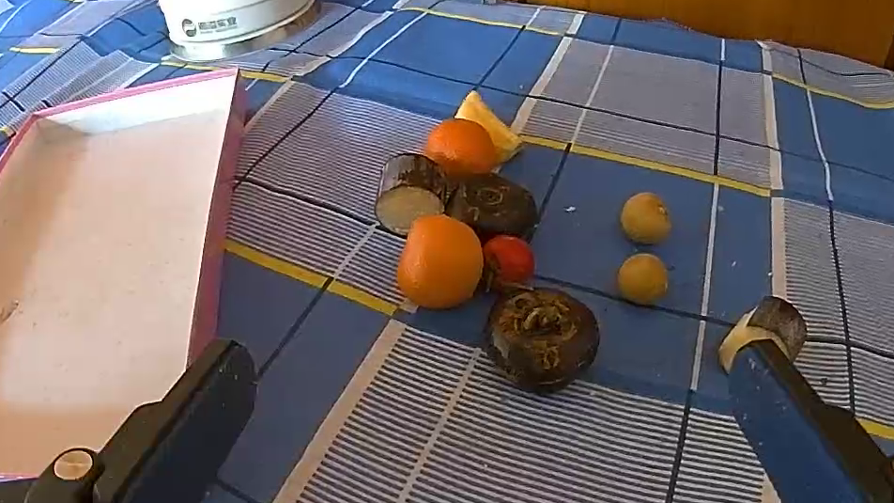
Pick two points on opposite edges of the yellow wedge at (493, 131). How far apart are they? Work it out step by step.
Physical span ≈ 4.4 cm
Edge pixels: (462, 101), (515, 153)
Span in pixels = √((515 − 462)² + (153 − 101)²) = 74 px
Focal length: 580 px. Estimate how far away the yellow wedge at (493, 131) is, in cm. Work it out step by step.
Distance from the camera = focal length × physical span ÷ span in pixels = 580 × 4.4 ÷ 74 = 34.5 cm
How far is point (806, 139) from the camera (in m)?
0.370
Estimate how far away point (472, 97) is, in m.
0.353
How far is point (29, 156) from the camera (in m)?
0.331
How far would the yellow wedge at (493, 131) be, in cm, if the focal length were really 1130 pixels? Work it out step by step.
Distance from the camera = focal length × physical span ÷ span in pixels = 1130 × 4.4 ÷ 74 = 67.2 cm
